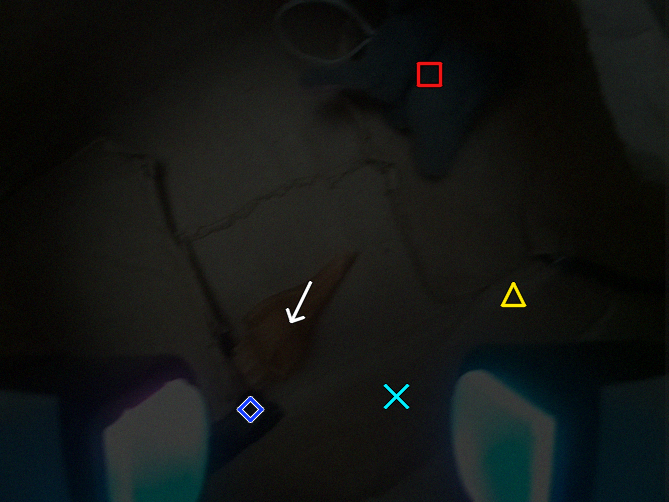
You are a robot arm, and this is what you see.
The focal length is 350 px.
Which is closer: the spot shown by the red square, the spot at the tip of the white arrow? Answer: the spot shown by the red square
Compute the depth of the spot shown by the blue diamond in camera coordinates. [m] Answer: about 0.171 m
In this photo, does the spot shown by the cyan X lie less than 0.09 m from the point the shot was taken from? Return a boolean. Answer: false
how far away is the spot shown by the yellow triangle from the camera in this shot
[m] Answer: about 0.174 m
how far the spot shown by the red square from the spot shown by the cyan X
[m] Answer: about 0.150 m
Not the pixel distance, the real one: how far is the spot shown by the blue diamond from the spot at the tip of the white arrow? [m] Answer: about 0.051 m
